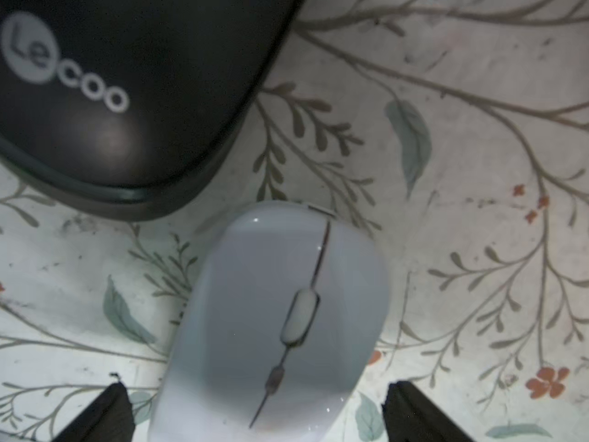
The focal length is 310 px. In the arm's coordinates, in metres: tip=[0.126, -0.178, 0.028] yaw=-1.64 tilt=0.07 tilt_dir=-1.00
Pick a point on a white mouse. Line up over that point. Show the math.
White mouse: pixel (273, 338)
Where the gripper would land: (255, 397)
Offset right in the picture ≈ 0.005 m
Offset up in the picture ≈ 0.027 m
Picture right, in the arm's axes = (cos(yaw), sin(yaw)) = (cos(-1.64), sin(-1.64)) = (-0.069, -0.998)
Picture up, in the arm's axes = (-sin(yaw), cos(yaw)) = (0.998, -0.069)
Move = offset right × picture right + offset up × picture up = 0.005 × (-0.069, -0.998) + 0.027 × (0.998, -0.069) = (0.027, -0.007) m
Target = tip + move = (0.126, -0.178) + (0.027, -0.007) = (0.153, -0.185) m
Length of the move = √(0.027² + (-0.007)²) = 0.028 m
Lined up to begin with (within 0.02 m)? 0.028 ≥ 0.02, so no
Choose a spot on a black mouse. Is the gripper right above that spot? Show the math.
Black mouse: pixel (101, 66)
Where the gripper would land: (255, 397)
Offset right in the picture ≈ -0.025 m
Offset up in the picture ≈ 0.086 m
Picture right, in the arm's axes = (cos(yaw), sin(yaw)) = (cos(-1.64), sin(-1.64)) = (-0.069, -0.998)
Picture up, in the arm's axes = (-sin(yaw), cos(yaw)) = (0.998, -0.069)
Move = offset right × picture right + offset up × picture up = -0.025 × (-0.069, -0.998) + 0.086 × (0.998, -0.069) = (0.088, 0.019) m
Target = tip + move = (0.126, -0.178) + (0.088, 0.019) = (0.214, -0.159) m
Length of the move = √(0.088² + 0.019²) = 0.090 m
Lined up (within 0.02 m)? 0.090 ≥ 0.02, so no
